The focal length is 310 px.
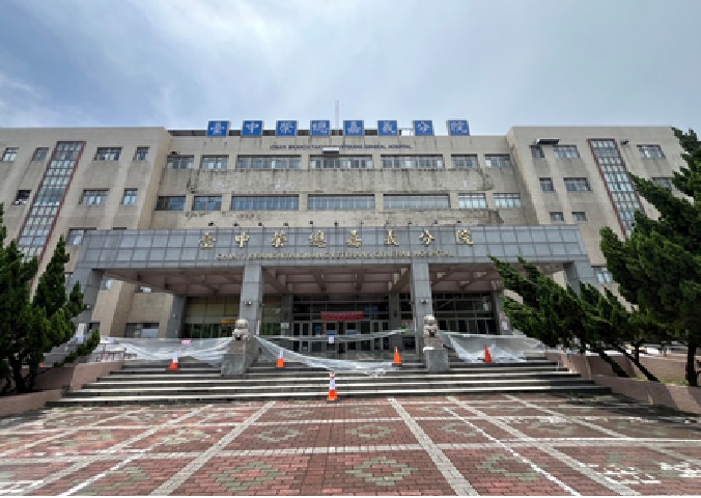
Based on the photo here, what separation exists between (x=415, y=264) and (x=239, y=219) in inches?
664

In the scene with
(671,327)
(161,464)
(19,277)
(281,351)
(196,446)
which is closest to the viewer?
(161,464)

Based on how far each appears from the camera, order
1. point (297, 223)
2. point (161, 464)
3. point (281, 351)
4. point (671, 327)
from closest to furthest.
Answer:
point (161, 464) → point (671, 327) → point (281, 351) → point (297, 223)

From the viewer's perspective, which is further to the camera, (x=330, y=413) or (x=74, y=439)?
(x=330, y=413)

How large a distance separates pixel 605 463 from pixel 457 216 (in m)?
23.7

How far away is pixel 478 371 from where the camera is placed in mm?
13023

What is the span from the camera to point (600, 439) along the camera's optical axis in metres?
6.06

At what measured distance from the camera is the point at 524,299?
42.8 feet

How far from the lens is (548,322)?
36.6ft

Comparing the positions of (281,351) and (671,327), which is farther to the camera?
(281,351)

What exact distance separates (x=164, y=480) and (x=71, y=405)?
9.33 m

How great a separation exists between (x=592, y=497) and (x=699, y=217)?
7.76m

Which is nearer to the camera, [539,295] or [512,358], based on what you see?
[539,295]

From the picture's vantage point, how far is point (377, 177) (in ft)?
93.5

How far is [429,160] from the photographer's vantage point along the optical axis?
2995 centimetres

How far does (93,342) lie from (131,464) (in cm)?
891

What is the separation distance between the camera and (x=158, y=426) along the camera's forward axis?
7.74 meters

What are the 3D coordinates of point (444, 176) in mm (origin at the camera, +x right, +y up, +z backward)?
(8585, 6593, -28766)

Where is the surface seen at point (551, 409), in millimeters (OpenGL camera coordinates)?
(5603, -4474, -8781)

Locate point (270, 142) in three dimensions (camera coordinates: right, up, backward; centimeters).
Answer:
(-778, 1029, -3045)

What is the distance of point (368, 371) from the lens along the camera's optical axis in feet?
42.6

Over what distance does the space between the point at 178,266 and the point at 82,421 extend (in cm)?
894

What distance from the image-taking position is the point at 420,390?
11492 mm
